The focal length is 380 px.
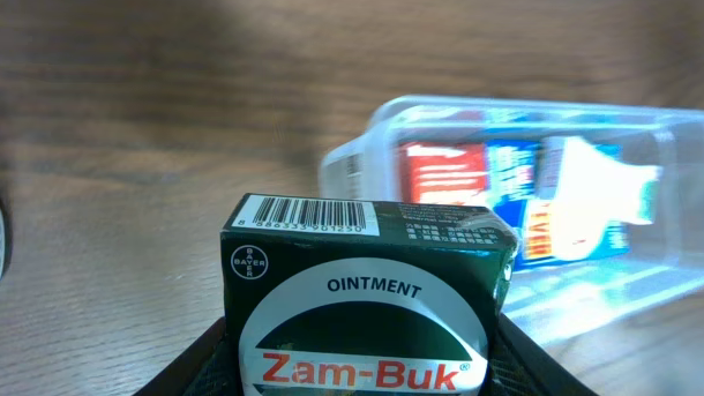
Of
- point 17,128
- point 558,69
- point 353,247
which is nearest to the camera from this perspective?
point 353,247

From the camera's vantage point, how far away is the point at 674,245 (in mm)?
325

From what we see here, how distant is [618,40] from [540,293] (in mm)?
303

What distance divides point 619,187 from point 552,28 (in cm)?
17.2

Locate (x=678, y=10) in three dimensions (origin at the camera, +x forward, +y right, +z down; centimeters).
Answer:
(46.8, 40.6, -23.3)

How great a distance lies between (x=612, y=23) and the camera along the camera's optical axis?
0.409 m

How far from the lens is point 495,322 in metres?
0.074

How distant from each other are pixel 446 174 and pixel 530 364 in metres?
0.201

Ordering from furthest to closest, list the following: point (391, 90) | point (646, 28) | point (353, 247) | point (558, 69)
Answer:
point (646, 28) → point (558, 69) → point (391, 90) → point (353, 247)

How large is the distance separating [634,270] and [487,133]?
0.650ft

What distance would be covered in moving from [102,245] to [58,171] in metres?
0.044

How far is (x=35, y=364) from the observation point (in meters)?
0.185

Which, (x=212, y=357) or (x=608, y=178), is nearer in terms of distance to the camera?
(x=212, y=357)

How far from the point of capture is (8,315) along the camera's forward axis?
18.2 centimetres

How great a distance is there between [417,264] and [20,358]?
0.724 feet

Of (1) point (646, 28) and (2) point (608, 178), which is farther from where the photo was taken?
(1) point (646, 28)

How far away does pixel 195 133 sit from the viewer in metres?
0.223

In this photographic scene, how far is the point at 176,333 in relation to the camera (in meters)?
0.213

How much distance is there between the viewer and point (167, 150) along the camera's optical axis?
216mm

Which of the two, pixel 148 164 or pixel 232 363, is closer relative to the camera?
pixel 232 363

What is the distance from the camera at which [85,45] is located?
201mm

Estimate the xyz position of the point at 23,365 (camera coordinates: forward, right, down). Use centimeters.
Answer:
(18.3, -16.4, 8.3)

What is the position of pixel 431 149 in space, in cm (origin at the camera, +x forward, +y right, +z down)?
(25.5, 5.3, -3.3)
